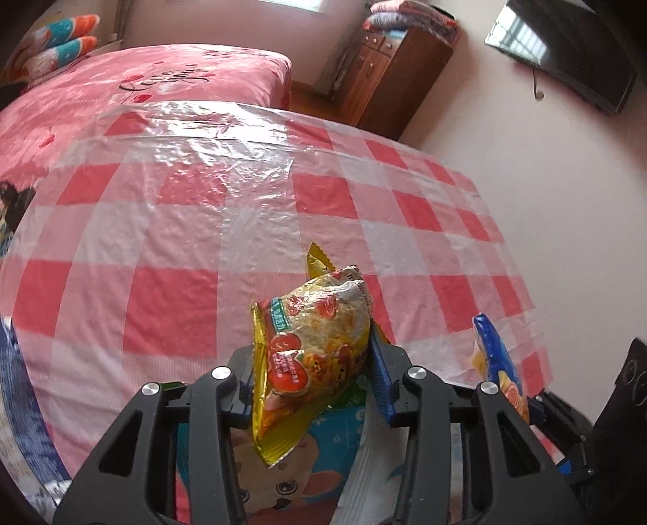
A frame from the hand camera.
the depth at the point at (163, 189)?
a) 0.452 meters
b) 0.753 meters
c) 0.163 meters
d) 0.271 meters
c) 0.163 meters
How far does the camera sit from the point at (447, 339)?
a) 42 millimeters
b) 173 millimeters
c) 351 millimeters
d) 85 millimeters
b) 173 millimeters
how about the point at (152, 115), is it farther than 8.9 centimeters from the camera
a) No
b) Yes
b) Yes
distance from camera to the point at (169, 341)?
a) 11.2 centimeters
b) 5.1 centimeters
a) 11.2 centimeters
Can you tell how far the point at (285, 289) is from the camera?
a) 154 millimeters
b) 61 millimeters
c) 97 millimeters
a) 154 millimeters
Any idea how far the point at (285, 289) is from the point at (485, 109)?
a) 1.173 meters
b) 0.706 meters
a) 1.173 meters
